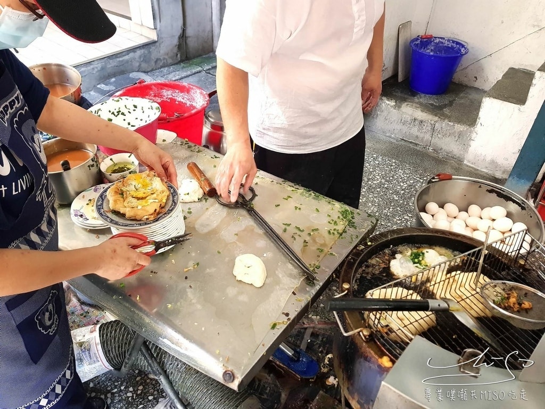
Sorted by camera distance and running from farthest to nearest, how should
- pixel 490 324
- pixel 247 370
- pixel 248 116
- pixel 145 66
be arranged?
pixel 145 66 → pixel 248 116 → pixel 490 324 → pixel 247 370

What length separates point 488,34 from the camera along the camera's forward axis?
4.08 meters

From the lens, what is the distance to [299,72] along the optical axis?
174 cm

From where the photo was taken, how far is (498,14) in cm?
394

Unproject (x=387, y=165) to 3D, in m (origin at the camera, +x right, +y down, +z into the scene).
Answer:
(1.13, -0.38, 3.84)

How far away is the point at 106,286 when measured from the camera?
4.40 feet

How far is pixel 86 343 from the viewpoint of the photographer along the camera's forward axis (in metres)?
1.97

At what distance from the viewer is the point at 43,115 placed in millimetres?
1468

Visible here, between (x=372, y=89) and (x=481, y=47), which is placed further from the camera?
(x=481, y=47)

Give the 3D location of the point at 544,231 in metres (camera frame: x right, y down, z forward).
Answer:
(1.66, 0.17, 2.40)

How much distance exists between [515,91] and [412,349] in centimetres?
343

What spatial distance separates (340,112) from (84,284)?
4.47ft

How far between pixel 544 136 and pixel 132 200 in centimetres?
297

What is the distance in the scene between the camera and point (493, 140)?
3545 millimetres

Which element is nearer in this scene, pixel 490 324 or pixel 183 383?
pixel 490 324

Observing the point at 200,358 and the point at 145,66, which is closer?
the point at 200,358

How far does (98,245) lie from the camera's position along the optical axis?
1.18 meters

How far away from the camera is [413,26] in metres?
4.38

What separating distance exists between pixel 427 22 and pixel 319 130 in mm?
3307

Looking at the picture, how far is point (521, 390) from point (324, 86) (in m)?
1.38

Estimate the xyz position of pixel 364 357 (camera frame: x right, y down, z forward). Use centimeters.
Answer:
(28, 47, 121)

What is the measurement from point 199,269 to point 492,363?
925 millimetres

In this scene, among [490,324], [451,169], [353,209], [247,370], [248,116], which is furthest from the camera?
[451,169]
